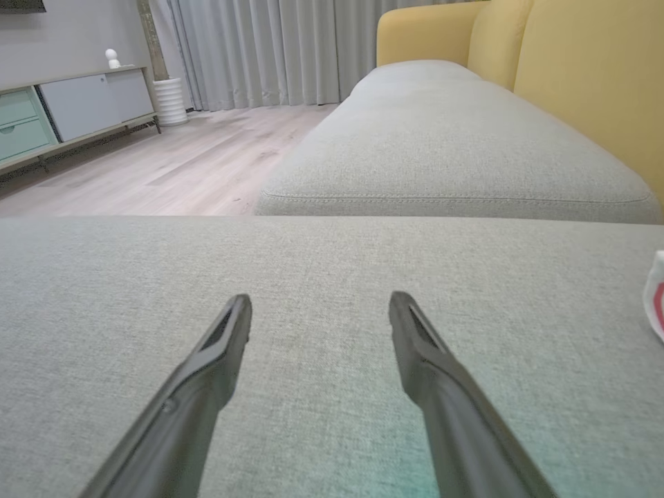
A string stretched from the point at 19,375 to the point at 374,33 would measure three hundred fifty-eight centimetres.
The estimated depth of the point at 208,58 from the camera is three hundred forty-six centimetres.
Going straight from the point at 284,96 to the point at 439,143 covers three hundred thirty-four centimetres.
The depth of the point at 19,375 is fifteen centimetres.
